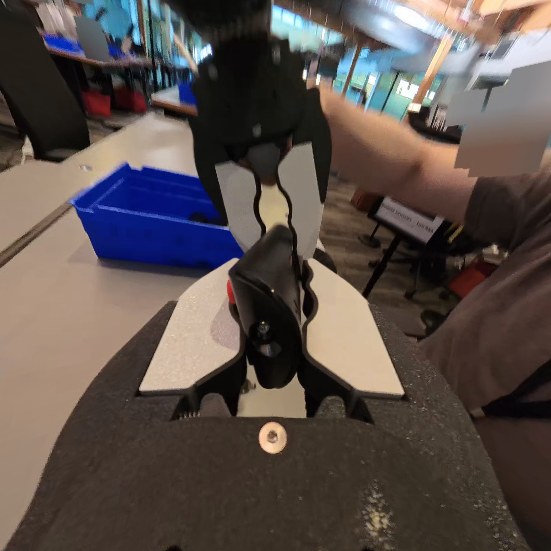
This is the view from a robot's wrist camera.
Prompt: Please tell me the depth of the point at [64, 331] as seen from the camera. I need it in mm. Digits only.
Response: 287

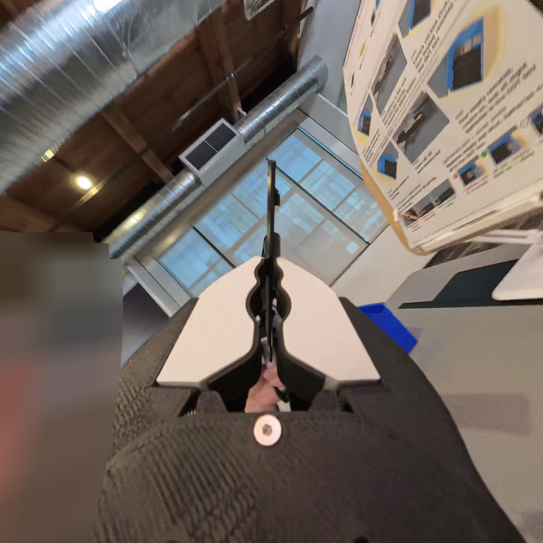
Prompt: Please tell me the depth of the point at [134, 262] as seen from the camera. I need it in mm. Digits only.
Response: 3013

